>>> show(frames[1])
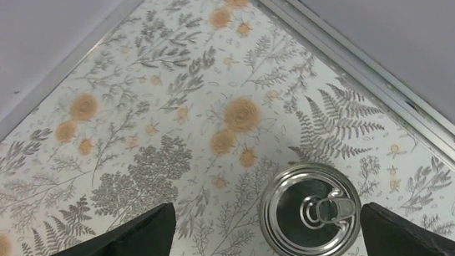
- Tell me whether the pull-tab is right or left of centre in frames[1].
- Right.
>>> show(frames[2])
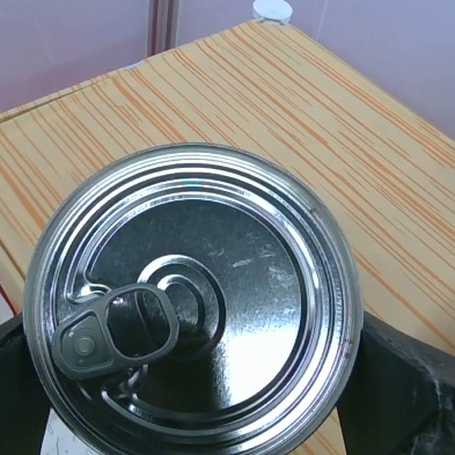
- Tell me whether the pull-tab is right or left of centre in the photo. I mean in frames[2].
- Left.
